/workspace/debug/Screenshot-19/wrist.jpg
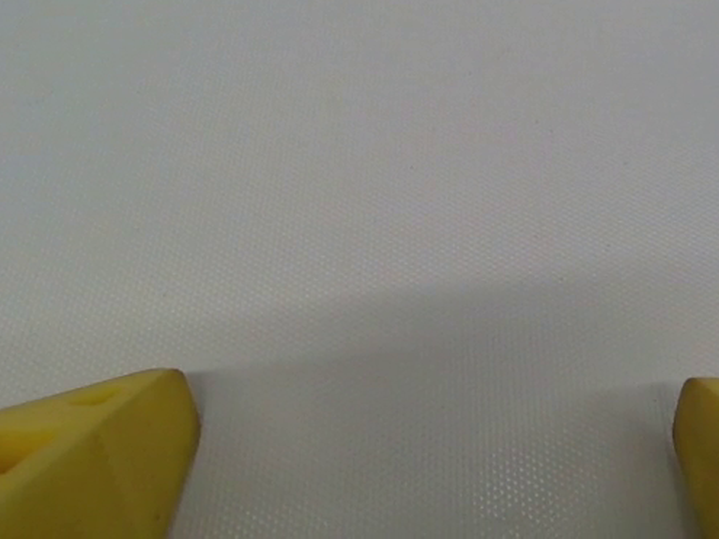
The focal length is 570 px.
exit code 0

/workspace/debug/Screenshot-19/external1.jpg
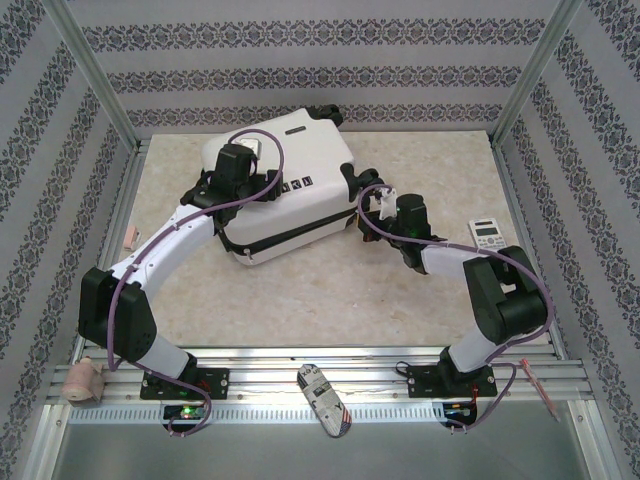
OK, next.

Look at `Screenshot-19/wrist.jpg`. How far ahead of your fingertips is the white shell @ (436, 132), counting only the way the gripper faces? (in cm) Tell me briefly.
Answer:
Close to 5.2cm.
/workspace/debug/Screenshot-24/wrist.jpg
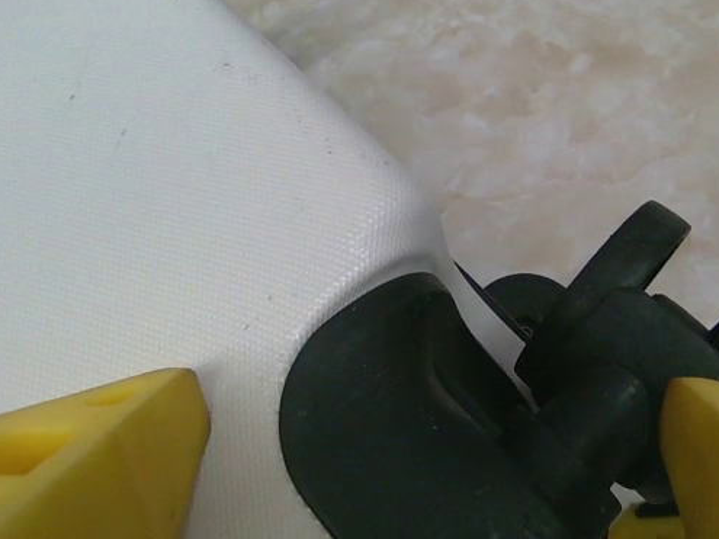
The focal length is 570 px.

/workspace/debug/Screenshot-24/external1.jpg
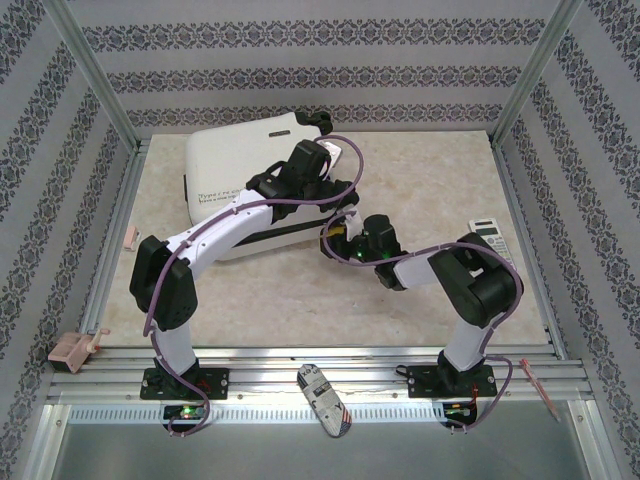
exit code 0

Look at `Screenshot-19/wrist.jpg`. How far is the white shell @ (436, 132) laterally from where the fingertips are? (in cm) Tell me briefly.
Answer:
Best guess: 0.1cm right.
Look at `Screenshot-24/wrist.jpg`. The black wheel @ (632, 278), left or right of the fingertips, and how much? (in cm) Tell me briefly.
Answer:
Maybe 4.5cm right.
